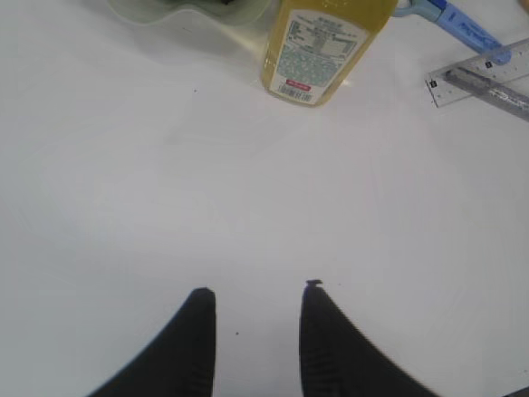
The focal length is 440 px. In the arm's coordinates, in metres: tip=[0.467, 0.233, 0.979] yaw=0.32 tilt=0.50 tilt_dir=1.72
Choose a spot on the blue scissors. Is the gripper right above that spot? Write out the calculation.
Blue scissors: at (468, 29)
Going straight down, the gripper lands at: (227, 280)
Offset right in the picture ≈ 0.191 m
Offset up in the picture ≈ 0.201 m
Picture right, in the arm's axes = (cos(yaw), sin(yaw)) = (cos(0.32), sin(0.32)) = (0.949, 0.315)
Picture up, in the arm's axes = (-sin(yaw), cos(yaw)) = (-0.315, 0.949)
Move = offset right * picture right + offset up * picture up = 0.191 * (0.949, 0.315) + 0.201 * (-0.315, 0.949) = (0.118, 0.251) m
Target = tip + move = (0.467, 0.233) + (0.118, 0.251) = (0.585, 0.484) m
Distance to move = sqrt(0.118^2 + 0.251^2) = 0.277 m
Lined up (within 0.02 m)? 0.277 >= 0.02, so no
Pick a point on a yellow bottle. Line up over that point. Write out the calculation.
Yellow bottle: at (319, 36)
Going straight down, the gripper lands at: (227, 280)
Offset right in the picture ≈ 0.043 m
Offset up in the picture ≈ 0.137 m
Picture right, in the arm's axes = (cos(yaw), sin(yaw)) = (cos(0.32), sin(0.32)) = (0.949, 0.315)
Picture up, in the arm's axes = (-sin(yaw), cos(yaw)) = (-0.315, 0.949)
Move = offset right * picture right + offset up * picture up = 0.043 * (0.949, 0.315) + 0.137 * (-0.315, 0.949) = (-0.002, 0.144) m
Target = tip + move = (0.467, 0.233) + (-0.002, 0.144) = (0.465, 0.377) m
Distance to move = sqrt((-0.002)^2 + 0.144^2) = 0.144 m
Lined up to begin with (within 0.02 m)? 0.144 >= 0.02, so no
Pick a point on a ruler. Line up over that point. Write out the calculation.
Ruler: at (523, 65)
Going straight down, the gripper lands at: (227, 280)
Offset right in the picture ≈ 0.242 m
Offset up in the picture ≈ 0.177 m
Picture right, in the arm's axes = (cos(yaw), sin(yaw)) = (cos(0.32), sin(0.32)) = (0.949, 0.315)
Picture up, in the arm's axes = (-sin(yaw), cos(yaw)) = (-0.315, 0.949)
Move = offset right * picture right + offset up * picture up = 0.242 * (0.949, 0.315) + 0.177 * (-0.315, 0.949) = (0.174, 0.244) m
Target = tip + move = (0.467, 0.233) + (0.174, 0.244) = (0.641, 0.477) m
Distance to move = sqrt(0.174^2 + 0.244^2) = 0.300 m
Lined up to begin with (within 0.02 m)? 0.300 >= 0.02, so no
